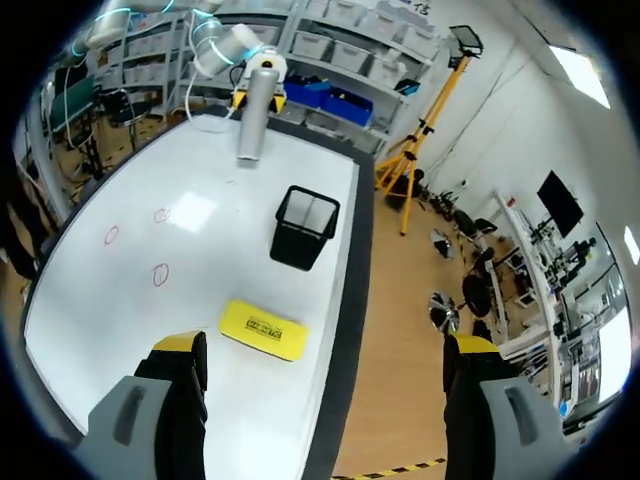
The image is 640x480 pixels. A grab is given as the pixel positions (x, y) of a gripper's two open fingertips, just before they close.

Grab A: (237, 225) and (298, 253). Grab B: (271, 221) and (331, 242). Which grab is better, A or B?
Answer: B

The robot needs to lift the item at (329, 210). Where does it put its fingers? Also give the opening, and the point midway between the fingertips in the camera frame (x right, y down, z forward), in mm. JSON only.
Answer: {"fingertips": [[271, 220], [332, 241]], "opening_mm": 90, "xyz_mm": [-32, -19, 293]}

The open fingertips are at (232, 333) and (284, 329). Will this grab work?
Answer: No

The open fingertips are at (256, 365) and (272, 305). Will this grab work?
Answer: Yes

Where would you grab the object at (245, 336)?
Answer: [[253, 357], [271, 311]]

